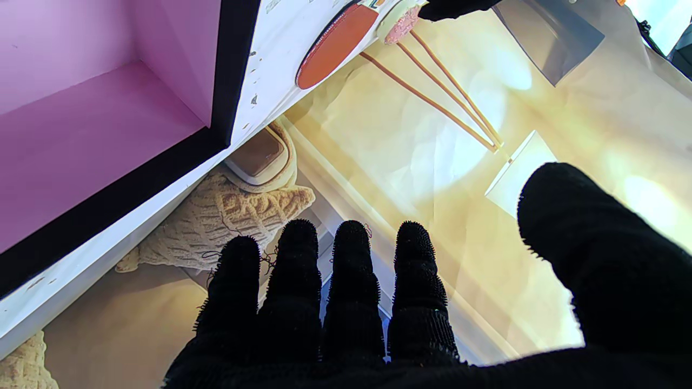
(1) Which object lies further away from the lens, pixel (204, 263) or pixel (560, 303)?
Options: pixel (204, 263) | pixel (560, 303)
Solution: pixel (560, 303)
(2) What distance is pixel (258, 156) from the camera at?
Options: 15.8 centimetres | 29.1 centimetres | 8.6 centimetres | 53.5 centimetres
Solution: 53.5 centimetres
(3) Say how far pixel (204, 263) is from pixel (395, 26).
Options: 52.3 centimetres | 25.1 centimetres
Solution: 52.3 centimetres
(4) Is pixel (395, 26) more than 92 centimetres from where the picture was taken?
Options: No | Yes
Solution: No
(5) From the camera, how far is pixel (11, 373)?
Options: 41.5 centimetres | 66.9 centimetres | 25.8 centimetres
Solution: 41.5 centimetres
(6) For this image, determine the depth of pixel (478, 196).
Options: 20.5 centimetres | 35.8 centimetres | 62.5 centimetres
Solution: 62.5 centimetres
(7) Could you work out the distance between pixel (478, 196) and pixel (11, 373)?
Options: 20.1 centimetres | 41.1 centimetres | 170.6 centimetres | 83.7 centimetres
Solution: 83.7 centimetres
